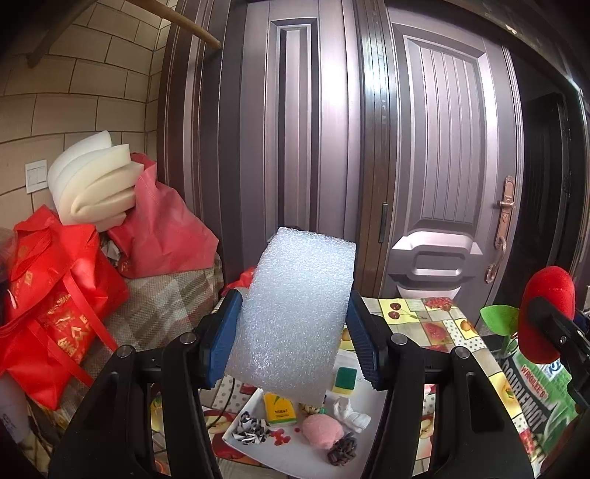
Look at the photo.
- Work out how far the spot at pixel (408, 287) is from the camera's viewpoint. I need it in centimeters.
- Looks like 95 cm.
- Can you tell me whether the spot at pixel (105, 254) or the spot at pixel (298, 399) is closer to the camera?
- That would be the spot at pixel (298, 399).
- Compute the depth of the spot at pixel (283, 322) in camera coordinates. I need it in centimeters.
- It's 10 cm away.
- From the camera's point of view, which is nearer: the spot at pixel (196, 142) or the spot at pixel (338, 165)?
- Closer: the spot at pixel (196, 142)
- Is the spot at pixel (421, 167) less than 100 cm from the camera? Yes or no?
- yes
